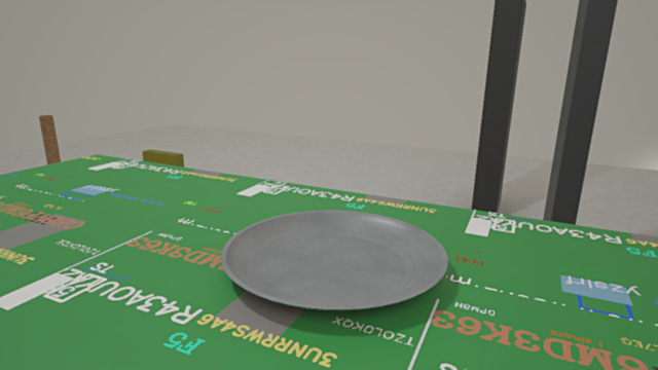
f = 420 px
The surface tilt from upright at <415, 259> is 67°.
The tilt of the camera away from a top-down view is 74°.
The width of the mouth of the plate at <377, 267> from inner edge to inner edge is 21.3 cm.
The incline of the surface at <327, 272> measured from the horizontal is 0°.
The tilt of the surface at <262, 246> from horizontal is 23°.
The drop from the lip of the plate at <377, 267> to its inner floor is 1.8 cm.
